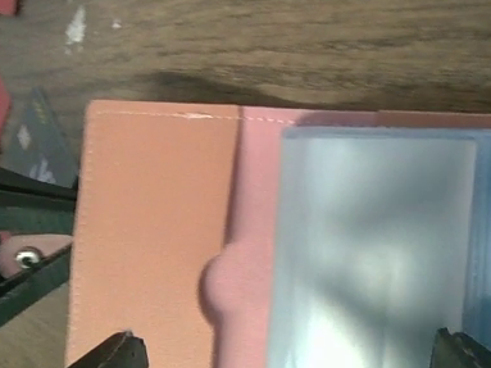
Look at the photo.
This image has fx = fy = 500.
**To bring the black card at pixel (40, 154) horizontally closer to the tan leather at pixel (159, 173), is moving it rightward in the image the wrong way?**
no

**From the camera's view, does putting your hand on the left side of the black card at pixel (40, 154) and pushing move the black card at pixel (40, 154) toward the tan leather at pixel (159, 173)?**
yes

